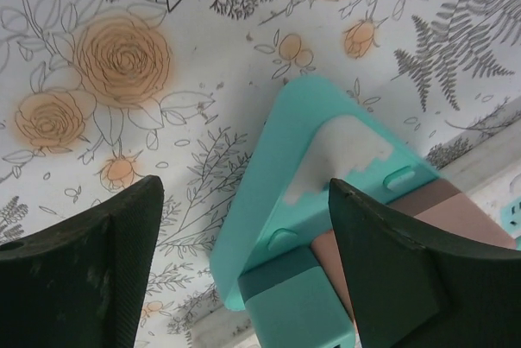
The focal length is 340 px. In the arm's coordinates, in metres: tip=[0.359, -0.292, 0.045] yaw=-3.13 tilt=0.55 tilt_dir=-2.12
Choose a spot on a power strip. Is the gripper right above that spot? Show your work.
Power strip: pixel (487, 173)
Spot straight below the gripper: (225, 151)
Error right in the image ≈ 0.167 m
Error up in the image ≈ -0.030 m
Image right, in the arm's axes = (cos(yaw), sin(yaw)) = (cos(-3.13), sin(-3.13)) = (-1.000, -0.012)
Image up, in the arm's axes = (-sin(yaw), cos(yaw)) = (0.012, -1.000)
Move = error right * image right + error up * image up = 0.167 * (-1.000, -0.012) + (-0.030) * (0.012, -1.000) = (-0.167, 0.028) m
Target = tip + move = (0.359, -0.292) + (-0.167, 0.028) = (0.192, -0.264) m
Distance to move = sqrt((-0.167)^2 + 0.028^2) = 0.169 m
Lined up (within 0.02 m)? 0.169 >= 0.02, so no
